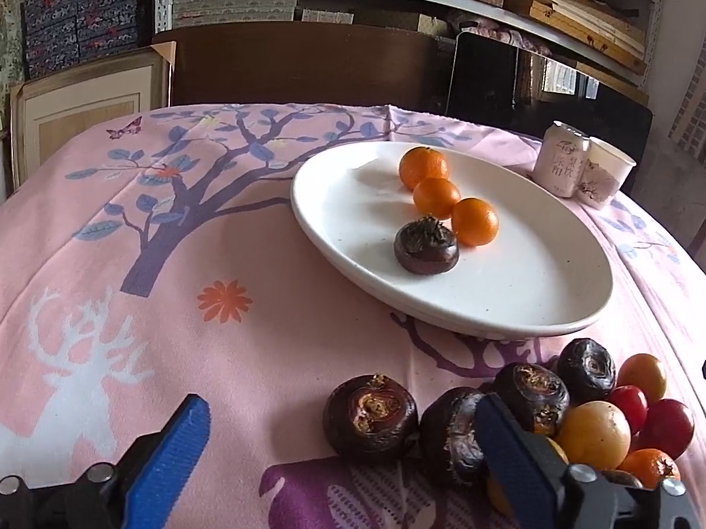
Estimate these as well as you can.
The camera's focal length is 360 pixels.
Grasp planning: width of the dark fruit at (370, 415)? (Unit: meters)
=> Approximately 0.039 meters.
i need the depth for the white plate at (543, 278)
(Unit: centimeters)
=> Approximately 24.8 centimeters.
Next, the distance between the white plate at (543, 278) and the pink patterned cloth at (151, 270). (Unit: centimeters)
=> Approximately 28.3 centimeters.
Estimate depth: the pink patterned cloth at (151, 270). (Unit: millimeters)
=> Approximately 215 millimeters.
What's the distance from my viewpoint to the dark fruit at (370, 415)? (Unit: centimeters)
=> Approximately 14.3 centimeters.
